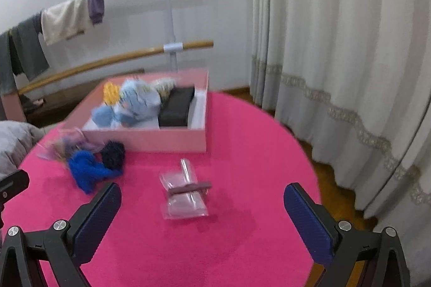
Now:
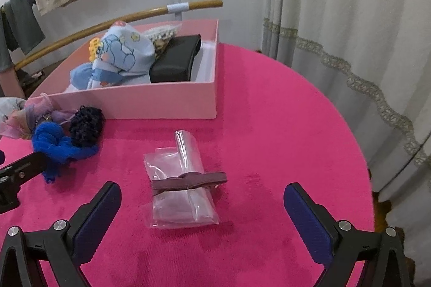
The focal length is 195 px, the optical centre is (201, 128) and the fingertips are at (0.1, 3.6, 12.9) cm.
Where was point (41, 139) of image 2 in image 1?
[82, 162]
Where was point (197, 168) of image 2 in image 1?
[195, 181]
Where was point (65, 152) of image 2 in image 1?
[101, 172]
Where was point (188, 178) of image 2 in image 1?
[189, 186]
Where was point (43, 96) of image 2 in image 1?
[77, 130]
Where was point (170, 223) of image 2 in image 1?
[179, 215]
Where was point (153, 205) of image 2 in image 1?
[168, 204]
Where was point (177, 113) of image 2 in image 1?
[179, 148]
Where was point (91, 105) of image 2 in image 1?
[116, 141]
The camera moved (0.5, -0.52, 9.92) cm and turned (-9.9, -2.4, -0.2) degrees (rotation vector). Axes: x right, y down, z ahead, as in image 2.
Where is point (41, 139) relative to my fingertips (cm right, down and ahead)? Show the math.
Match in image 1: (82, 162)
Lens distortion: too large to triangulate
Depth ≈ 15.2 cm
Right of the camera ≈ -16.6 cm
Down from the camera ≈ 1.1 cm
From the fingertips = (right, down, depth) - fingertips = (-16.6, 1.1, 15.2) - (0.1, 3.6, 12.9) = (-16.7, -2.5, 2.3) cm
If I closed now, would that point be between the fingertips? no
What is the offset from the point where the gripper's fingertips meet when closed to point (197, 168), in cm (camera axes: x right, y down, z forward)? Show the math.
Match in image 1: (195, 181)
Lens distortion: too large to triangulate
Depth ≈ 14.0 cm
Right of the camera = (x - centre x) · depth / focal length = (197 - 201) · 14.0 / 195 = -0.3 cm
Down from the camera = (y - centre y) · depth / focal length = (168 - 128) · 14.0 / 195 = 2.9 cm
From the fingertips = (right, down, depth) - fingertips = (-0.3, 2.9, 14.0) - (0.1, 3.6, 12.9) = (-0.4, -0.7, 1.1) cm
If I closed now, would that point be between the fingertips? maybe
